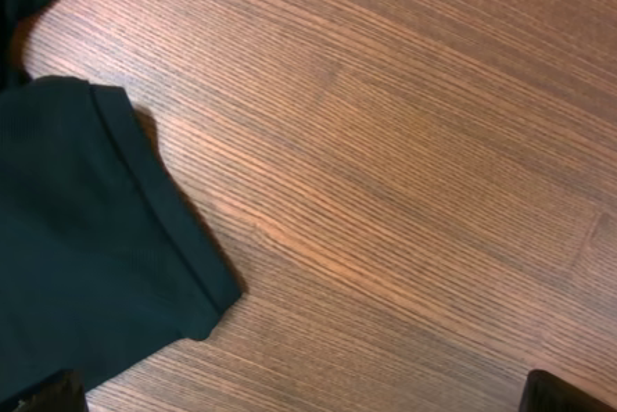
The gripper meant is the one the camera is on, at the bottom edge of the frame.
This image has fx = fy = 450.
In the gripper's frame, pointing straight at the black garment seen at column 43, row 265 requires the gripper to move down.
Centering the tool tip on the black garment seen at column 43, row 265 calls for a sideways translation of 124 mm to the left.
